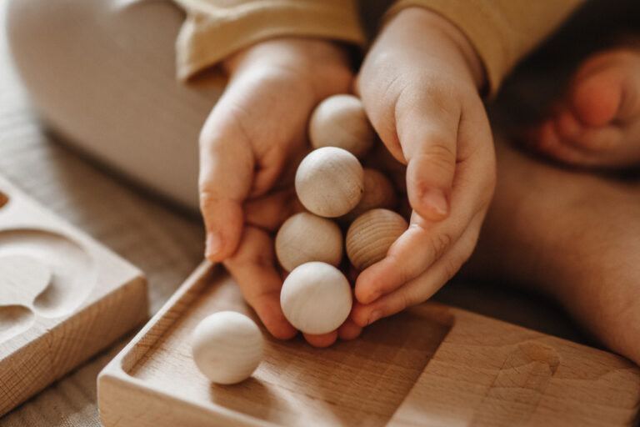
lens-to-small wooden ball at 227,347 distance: 31.3 cm.
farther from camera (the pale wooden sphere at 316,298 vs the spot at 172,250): The spot at 172,250.
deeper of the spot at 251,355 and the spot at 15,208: The spot at 15,208.
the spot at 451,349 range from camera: 34.4 cm.
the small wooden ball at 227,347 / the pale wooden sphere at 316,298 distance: 3.6 cm.
